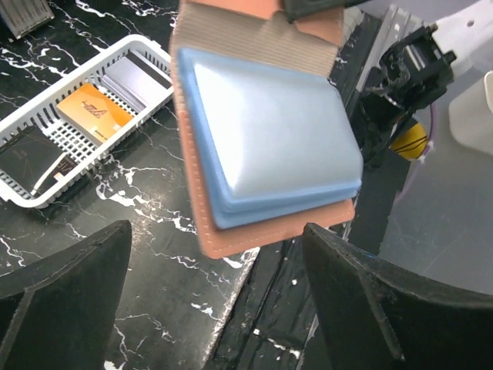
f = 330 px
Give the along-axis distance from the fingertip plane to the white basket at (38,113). About 24.8 centimeters, forward only.
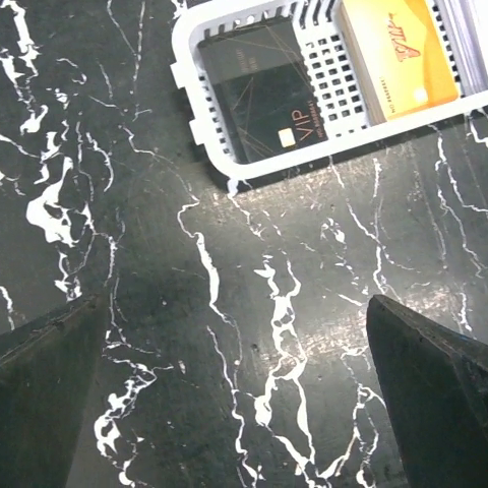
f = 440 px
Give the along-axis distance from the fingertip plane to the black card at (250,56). About 19.1 centimeters, forward only.
